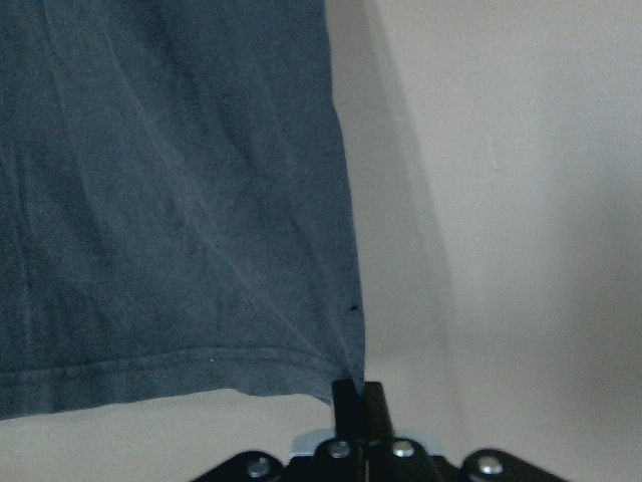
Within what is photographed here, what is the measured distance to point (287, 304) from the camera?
0.195 meters

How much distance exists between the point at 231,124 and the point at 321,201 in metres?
0.055

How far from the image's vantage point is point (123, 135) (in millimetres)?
219

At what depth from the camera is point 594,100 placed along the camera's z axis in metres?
0.237

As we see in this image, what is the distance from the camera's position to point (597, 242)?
0.241m

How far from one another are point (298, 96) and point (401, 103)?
0.066 meters

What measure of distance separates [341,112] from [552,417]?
19.6 cm

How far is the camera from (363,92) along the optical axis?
240 mm

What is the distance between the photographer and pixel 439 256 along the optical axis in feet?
0.807

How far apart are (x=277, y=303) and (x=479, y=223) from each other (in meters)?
0.118

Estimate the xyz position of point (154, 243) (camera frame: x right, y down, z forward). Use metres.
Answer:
(-0.080, 0.002, 0.223)

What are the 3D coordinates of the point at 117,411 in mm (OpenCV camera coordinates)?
(-110, 92, 249)

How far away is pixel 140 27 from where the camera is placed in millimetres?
208

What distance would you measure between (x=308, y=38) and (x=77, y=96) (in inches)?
4.43

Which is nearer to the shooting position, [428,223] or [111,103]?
[111,103]

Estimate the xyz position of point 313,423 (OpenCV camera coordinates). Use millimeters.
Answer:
(-5, 96, 244)

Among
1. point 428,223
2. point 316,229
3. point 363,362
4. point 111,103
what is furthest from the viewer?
point 428,223

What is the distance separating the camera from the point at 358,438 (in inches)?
4.78

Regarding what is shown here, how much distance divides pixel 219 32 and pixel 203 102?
3.1cm

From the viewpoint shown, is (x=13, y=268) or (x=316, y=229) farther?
(x=13, y=268)

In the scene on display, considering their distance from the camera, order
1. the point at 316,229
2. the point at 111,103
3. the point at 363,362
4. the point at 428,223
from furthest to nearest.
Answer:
the point at 428,223
the point at 111,103
the point at 316,229
the point at 363,362

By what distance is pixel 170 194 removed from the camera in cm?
21.8

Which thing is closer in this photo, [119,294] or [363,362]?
[363,362]
